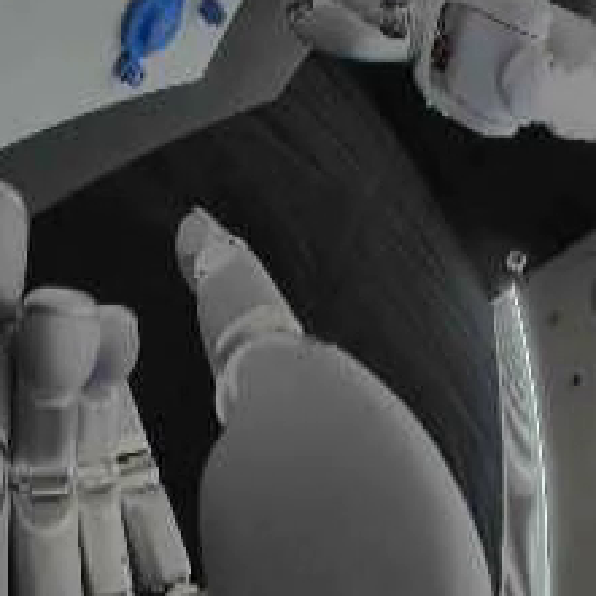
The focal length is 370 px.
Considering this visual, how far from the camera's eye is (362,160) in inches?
80.95

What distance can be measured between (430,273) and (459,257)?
2.626ft

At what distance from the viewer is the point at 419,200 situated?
2500mm

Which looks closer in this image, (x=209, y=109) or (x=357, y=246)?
(x=209, y=109)

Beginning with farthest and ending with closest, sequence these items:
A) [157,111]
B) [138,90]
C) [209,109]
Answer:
1. [209,109]
2. [157,111]
3. [138,90]

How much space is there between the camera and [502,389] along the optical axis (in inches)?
81.77

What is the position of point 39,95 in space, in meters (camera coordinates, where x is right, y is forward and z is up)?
(-0.167, 0.198, 0.123)

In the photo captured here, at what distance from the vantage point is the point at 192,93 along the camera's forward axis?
43.9 centimetres

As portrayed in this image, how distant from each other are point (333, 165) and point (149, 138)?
4.589 feet

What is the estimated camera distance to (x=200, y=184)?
1055 millimetres

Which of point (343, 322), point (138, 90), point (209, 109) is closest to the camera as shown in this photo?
point (138, 90)

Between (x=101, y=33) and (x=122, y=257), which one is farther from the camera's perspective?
(x=122, y=257)

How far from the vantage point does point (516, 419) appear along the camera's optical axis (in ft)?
6.077

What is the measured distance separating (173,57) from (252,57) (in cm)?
22.3

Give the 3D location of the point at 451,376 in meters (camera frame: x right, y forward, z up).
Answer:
(0.737, 1.674, -0.266)

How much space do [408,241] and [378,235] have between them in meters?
0.337

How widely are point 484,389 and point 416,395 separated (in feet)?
2.699

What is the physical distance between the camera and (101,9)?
19.8 cm

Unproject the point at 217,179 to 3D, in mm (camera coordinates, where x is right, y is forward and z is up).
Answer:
(-240, 1114, 303)

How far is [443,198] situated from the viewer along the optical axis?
3039 mm

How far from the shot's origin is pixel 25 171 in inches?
9.51

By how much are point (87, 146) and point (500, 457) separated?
2.073 m

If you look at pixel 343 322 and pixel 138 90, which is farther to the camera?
pixel 343 322
